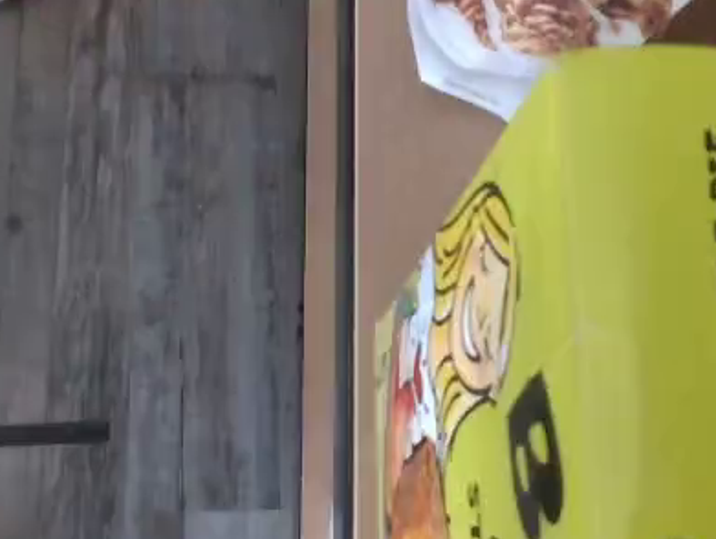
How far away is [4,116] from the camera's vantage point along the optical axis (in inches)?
42.51

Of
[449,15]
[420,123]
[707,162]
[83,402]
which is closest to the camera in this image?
[707,162]

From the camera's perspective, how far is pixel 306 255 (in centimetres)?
98.7

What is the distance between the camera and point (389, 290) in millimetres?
292

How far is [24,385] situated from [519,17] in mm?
835

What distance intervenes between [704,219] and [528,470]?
0.04 metres

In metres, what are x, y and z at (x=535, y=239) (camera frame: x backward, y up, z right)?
(-0.147, 0.004, 0.024)

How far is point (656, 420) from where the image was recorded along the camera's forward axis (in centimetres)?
12.8

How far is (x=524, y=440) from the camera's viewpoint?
5.92 inches

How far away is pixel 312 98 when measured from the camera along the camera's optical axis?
3.375ft

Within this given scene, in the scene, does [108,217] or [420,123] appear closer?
[420,123]

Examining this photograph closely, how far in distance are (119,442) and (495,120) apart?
757 mm

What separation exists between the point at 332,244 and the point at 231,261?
0.393 ft

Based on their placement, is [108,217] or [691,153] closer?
[691,153]

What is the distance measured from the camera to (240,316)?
103.9cm

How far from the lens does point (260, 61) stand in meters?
1.12

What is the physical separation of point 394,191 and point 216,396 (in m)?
0.74

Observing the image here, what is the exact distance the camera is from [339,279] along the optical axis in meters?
0.32

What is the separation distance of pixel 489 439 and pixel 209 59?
0.99m

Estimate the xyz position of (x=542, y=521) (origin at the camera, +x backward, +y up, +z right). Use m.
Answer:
(-0.142, -0.033, 0.024)

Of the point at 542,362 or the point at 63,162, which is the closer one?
the point at 542,362

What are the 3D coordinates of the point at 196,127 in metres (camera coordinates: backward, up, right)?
(-1.092, 0.140, -0.159)

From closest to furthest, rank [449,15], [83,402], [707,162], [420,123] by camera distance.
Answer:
[707,162] < [449,15] < [420,123] < [83,402]
